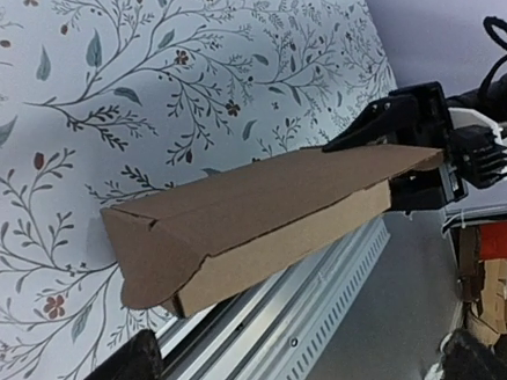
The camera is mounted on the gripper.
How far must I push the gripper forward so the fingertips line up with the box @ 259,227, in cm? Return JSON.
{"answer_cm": 7.7}

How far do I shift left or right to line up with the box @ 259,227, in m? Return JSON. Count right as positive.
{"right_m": -0.019}

